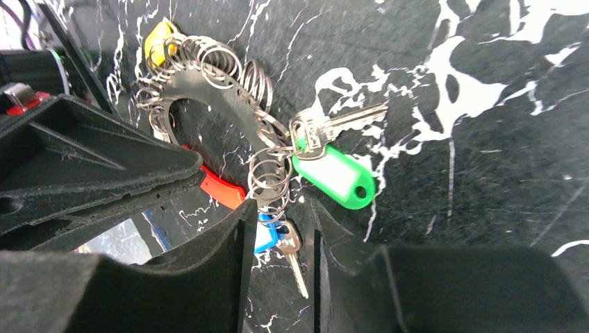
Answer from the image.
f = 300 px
<question>Using a camera frame where z increases straight out from the lens, is the z value of the yellow tag at (164, 29) smaller than that of the green tag at (334, 173)?</question>
<answer>no</answer>
<question>If a robot told to pick up whichever of the yellow tag at (164, 29) or the blue-tagged key at (267, 236) is on the right grabbed the wrong one, which did it grab?</question>
<answer>the yellow tag</answer>
<question>If the camera pans left, does the yellow tag at (164, 29) leave the frame later or earlier than whatever is at the centre right now?</question>
<answer>later</answer>
<question>If the yellow tag at (164, 29) and the green tag at (334, 173) were towed in a line straight toward the camera, would the green tag at (334, 173) be in front?</question>
<answer>yes</answer>
